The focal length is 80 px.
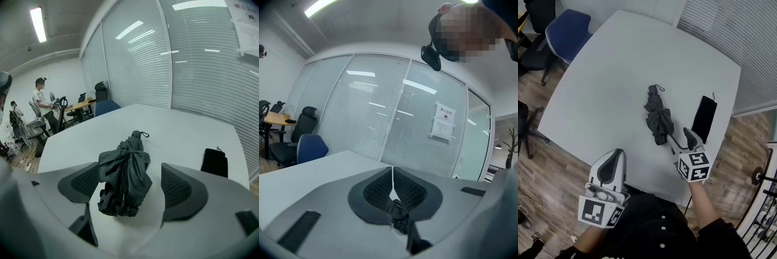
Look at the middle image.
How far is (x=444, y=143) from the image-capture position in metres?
0.853

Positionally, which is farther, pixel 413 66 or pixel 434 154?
pixel 413 66

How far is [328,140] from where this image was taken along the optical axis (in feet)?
3.168

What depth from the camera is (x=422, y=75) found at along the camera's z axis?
925 millimetres

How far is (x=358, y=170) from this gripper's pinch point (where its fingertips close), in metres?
0.607

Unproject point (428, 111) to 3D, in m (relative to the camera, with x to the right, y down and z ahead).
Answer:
(0.506, -0.225, 0.891)

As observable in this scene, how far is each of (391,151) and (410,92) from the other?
2.618ft

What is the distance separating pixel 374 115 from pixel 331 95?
83.3cm

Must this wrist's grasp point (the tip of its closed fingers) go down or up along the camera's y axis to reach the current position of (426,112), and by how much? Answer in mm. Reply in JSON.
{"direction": "up", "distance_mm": 265}

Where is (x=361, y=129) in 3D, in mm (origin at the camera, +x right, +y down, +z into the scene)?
(-347, -3, 936)

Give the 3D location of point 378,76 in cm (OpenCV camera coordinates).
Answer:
(-14.9, -76.9, 96.8)

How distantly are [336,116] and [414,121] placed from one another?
3.510 ft

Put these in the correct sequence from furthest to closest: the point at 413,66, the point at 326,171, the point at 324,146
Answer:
1. the point at 413,66
2. the point at 324,146
3. the point at 326,171

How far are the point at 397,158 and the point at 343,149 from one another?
2.348 ft

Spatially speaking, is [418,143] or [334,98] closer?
[418,143]

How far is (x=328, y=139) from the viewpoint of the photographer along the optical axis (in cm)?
96.7

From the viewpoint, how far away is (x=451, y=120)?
0.854 meters

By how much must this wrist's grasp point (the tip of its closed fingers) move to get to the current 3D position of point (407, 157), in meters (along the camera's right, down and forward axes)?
(0.208, 0.289, 0.769)

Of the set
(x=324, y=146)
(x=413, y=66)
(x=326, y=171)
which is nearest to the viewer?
(x=326, y=171)

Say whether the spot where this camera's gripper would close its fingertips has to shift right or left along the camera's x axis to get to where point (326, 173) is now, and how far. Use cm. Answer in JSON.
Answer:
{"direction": "left", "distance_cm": 42.0}

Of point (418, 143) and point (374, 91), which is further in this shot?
point (374, 91)

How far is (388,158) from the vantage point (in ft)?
2.924

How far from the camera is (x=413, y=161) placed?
0.870 metres

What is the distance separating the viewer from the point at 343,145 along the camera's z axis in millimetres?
941

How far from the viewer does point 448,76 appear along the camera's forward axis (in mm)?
897

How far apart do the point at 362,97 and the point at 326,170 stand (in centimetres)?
90.3

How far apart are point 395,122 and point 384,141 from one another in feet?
0.875
